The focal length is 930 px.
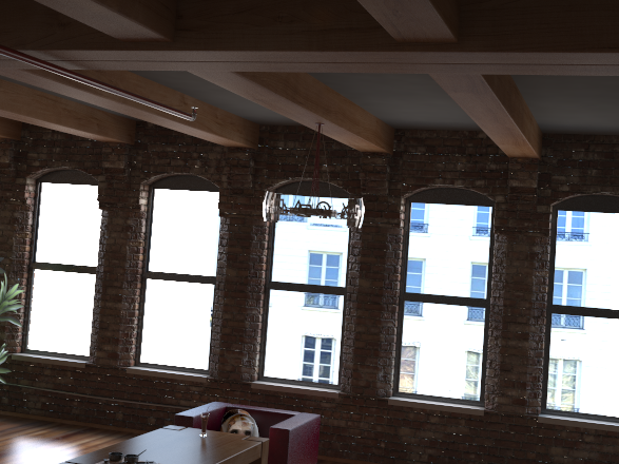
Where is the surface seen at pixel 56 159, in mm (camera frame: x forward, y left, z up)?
(10645, 2868, 822)

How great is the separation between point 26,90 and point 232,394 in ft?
12.3

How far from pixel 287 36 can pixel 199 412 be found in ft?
15.3

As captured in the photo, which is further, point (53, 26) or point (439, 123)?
point (439, 123)

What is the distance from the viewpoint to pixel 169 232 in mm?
10416

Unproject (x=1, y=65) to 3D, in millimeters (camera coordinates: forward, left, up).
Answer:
(5628, 1849, 999)

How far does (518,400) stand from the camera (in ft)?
29.4

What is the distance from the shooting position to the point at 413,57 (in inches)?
178

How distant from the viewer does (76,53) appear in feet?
16.6

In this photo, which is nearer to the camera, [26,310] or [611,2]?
[611,2]

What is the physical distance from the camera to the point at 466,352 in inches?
366

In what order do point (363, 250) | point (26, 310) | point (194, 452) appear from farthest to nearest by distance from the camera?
point (26, 310)
point (363, 250)
point (194, 452)

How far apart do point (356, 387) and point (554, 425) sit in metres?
1.95

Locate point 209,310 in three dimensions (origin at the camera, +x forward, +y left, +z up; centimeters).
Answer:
(1020, 108, -85)

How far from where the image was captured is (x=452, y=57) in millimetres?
4447

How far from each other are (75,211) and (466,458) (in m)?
5.15

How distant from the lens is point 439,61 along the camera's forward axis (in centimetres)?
457

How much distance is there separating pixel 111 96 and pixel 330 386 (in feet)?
13.5

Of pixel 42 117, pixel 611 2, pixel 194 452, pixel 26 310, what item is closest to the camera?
pixel 611 2

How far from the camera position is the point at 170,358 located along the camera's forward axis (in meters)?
10.3

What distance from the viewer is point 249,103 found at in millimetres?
8458

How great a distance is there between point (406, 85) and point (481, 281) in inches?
118

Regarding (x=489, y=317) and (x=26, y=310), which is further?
(x=26, y=310)
